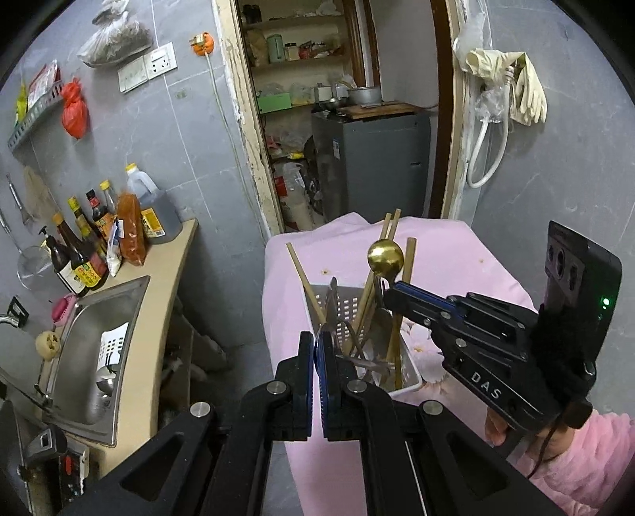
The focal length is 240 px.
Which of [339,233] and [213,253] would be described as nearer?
[339,233]

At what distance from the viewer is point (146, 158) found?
1.672ft

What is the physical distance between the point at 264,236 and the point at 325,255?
1.288ft

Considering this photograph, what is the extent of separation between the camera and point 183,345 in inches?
31.01

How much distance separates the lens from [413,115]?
904 mm

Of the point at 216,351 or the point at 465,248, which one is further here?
the point at 216,351

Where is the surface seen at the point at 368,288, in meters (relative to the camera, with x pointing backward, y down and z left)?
(-0.210, 0.011, -0.048)

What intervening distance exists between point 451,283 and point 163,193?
0.717 metres

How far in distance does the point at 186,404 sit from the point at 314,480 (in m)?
0.605

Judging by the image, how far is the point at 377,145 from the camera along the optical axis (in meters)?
0.978

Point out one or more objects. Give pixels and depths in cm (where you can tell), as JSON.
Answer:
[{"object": "white perforated utensil basket", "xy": [349, 305]}, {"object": "silver spoon", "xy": [359, 359]}, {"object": "steel sink", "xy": [99, 349]}, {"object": "pink-covered table", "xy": [448, 254], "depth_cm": 44.7}, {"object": "grey cabinet", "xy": [373, 159], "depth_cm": 101.8}]

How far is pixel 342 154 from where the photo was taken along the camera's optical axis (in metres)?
1.012

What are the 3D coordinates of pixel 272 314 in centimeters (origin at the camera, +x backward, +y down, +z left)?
(-40.3, 6.5, 7.0)

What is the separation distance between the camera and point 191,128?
49.7 centimetres

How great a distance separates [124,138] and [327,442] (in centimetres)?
82.4

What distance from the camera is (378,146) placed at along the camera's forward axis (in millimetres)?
981

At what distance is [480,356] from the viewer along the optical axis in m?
0.108

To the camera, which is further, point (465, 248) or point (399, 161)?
point (399, 161)
